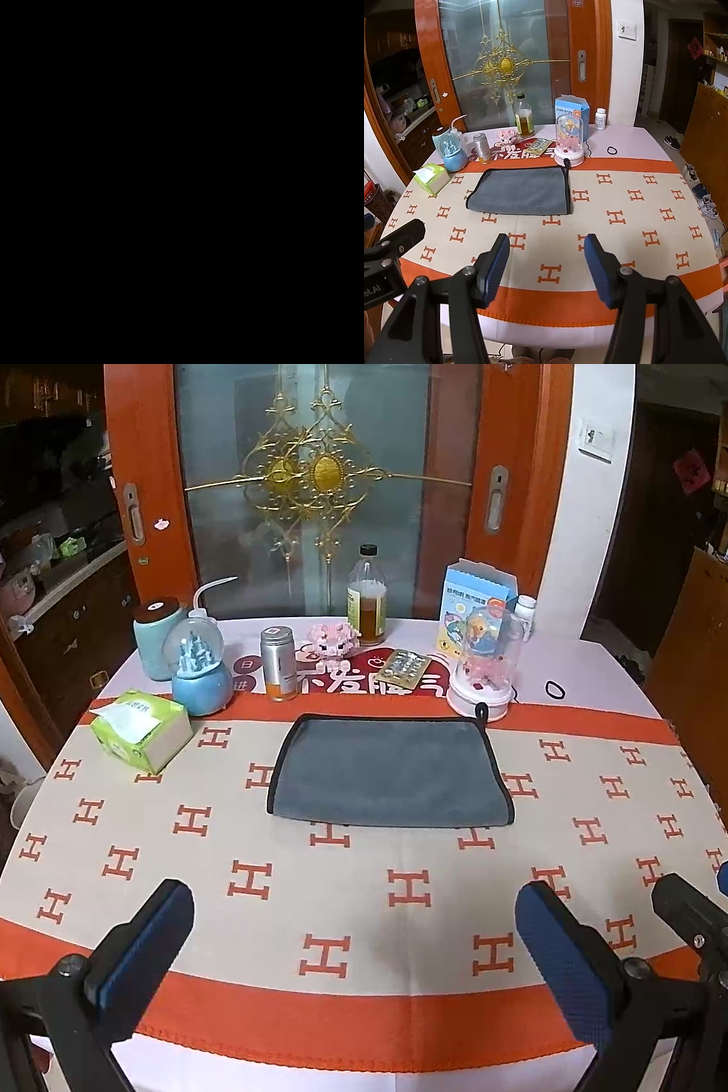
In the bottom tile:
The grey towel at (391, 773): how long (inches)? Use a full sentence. Based on the photo, the length of the grey towel at (391, 773) is estimated at 11.7 inches.
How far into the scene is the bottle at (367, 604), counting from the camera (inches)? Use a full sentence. The distance between the lens and the bottle at (367, 604) is 25.8 inches.
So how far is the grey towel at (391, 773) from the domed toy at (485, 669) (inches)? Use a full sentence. The actual distance between the grey towel at (391, 773) and the domed toy at (485, 669) is close to 8.6 inches.
